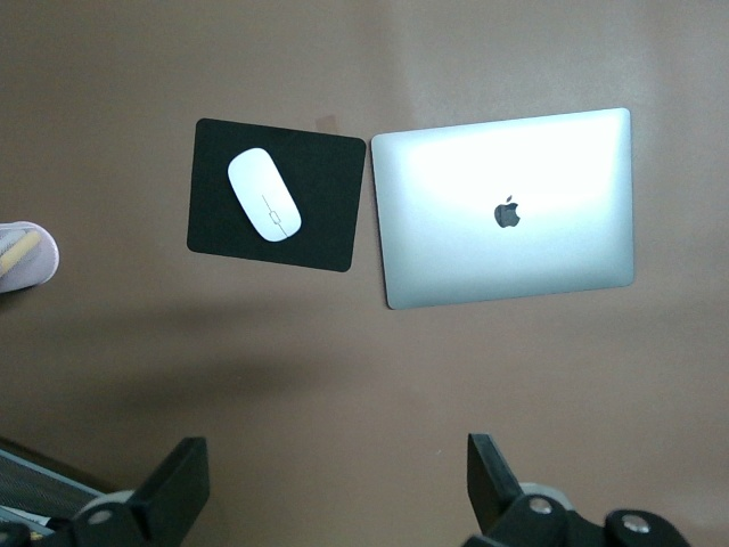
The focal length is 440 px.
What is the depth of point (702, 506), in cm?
58.4
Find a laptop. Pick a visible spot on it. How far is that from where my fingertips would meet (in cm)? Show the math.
Where the fingertips would meet: at (340, 445), depth ≈ 16.4 cm
Laptop: at (515, 207), depth ≈ 52.8 cm
Forward = object depth - fingertip depth = 52.8 - 16.4 = 36.4 cm
Right of the fingertips ≈ 18.7 cm
Down from the fingertips ≈ -14.7 cm
Distance = √(forward² + right² + down²) = √(36.4² + 18.7² + (-14.7)²) = 43.5 cm
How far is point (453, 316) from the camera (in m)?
0.554
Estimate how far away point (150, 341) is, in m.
0.569
